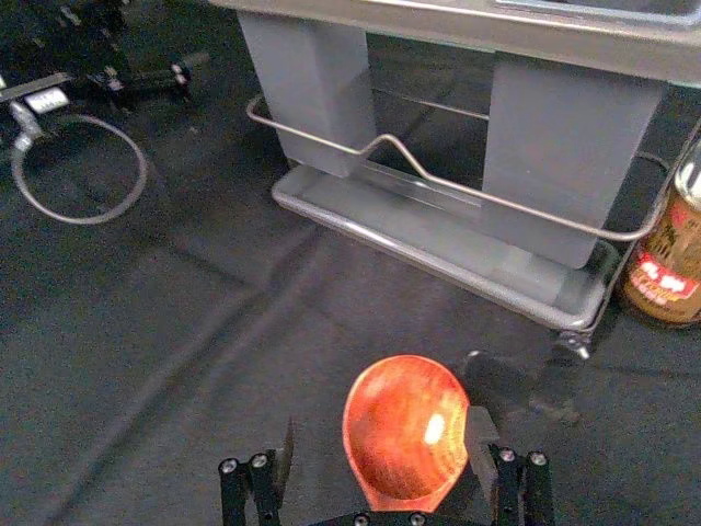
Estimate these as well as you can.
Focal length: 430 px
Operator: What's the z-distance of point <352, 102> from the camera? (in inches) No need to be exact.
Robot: 10in
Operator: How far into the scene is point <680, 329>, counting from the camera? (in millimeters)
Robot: 241mm
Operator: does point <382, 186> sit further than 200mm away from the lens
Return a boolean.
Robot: True
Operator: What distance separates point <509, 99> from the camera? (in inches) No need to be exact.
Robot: 7in
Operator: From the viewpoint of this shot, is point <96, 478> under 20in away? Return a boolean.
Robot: True
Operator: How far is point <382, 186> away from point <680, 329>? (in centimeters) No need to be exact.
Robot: 21cm
